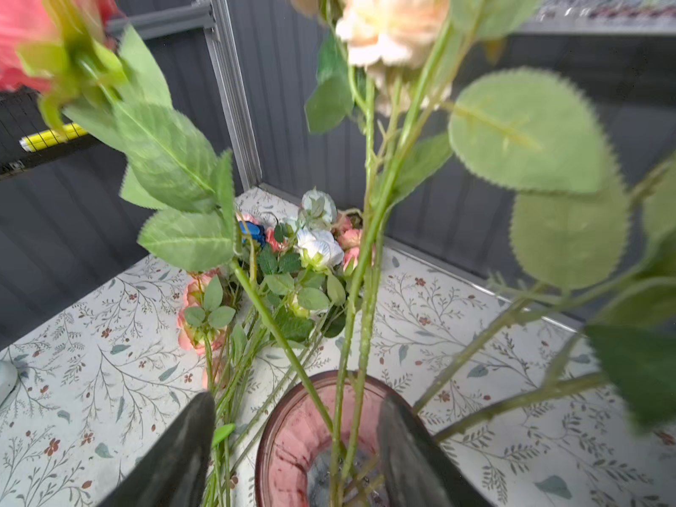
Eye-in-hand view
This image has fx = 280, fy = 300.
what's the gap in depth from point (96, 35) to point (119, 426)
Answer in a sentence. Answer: It's 9.3 inches farther away.
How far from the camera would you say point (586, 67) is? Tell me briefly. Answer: 13.2 inches, roughly.
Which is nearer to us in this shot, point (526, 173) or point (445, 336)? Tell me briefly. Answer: Point (526, 173), I think.
